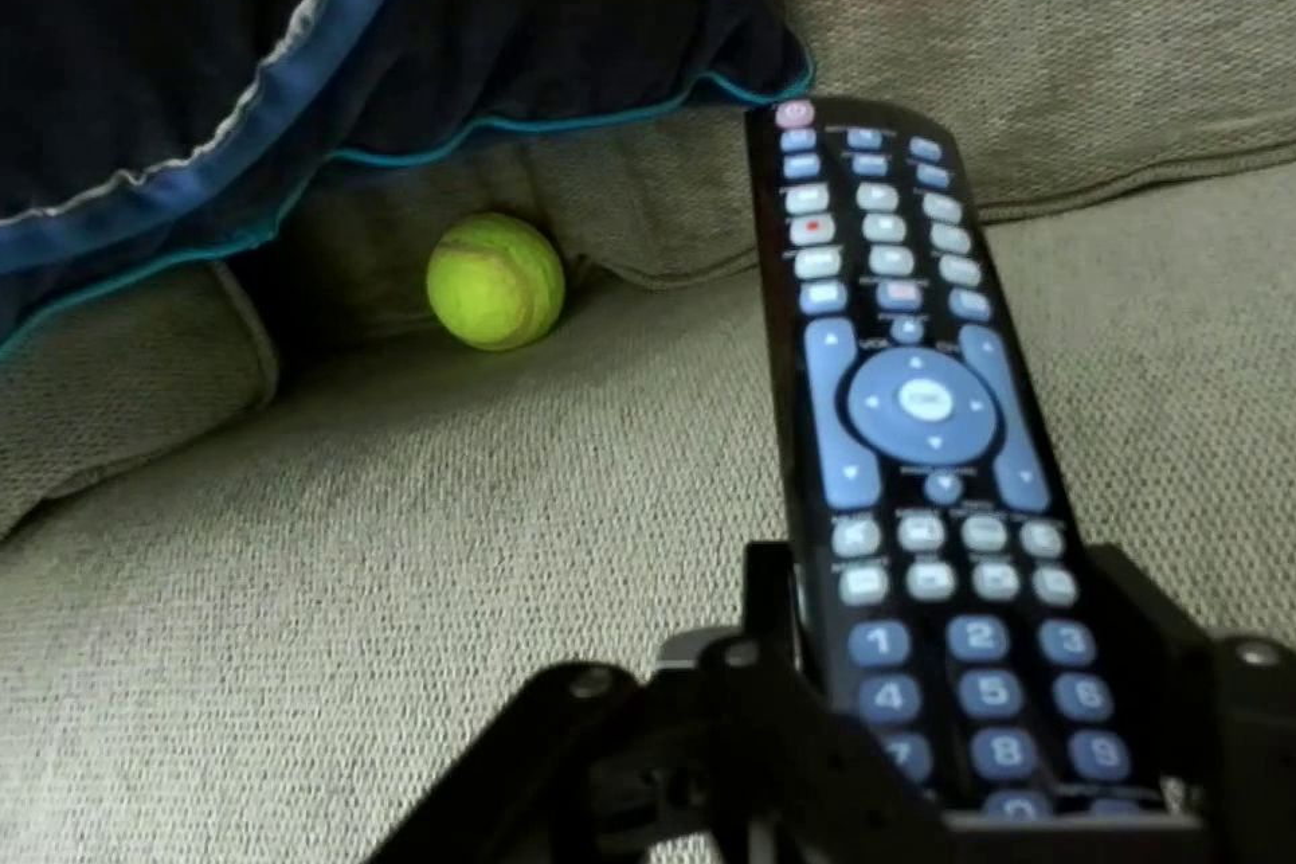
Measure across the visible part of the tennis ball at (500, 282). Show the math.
True span ≈ 6.4 cm
Endpoints: (425, 282), (564, 282)
Span in pixels = 564 - 425 = 139 px
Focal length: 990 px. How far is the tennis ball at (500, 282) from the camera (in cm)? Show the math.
Depth = focal length * true span / span in pixels = 990 * 6.4 / 139 = 45.6 cm
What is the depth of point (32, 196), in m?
0.245
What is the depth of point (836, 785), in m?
0.092
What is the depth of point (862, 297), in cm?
18.7
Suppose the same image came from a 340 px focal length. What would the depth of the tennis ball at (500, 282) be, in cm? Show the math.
Depth = focal length * true span / span in pixels = 340 * 6.4 / 139 = 15.7 cm
